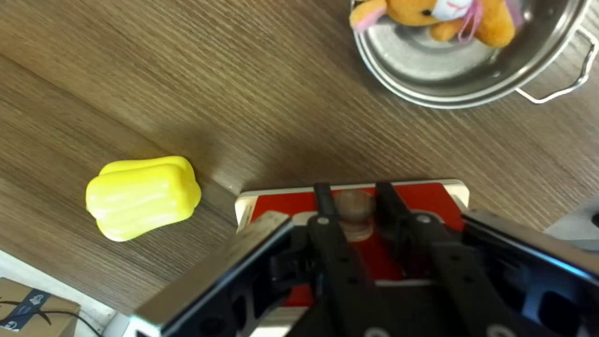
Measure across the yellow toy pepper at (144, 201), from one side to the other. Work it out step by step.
True span ≈ 4.7 cm
Opposite edges: (129, 160), (154, 228)
Span in the image = sqrt((154 - 129)^2 + (228 - 160)^2) = 72 px
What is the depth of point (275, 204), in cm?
21.4
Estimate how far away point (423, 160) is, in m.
0.219
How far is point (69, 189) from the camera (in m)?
0.253
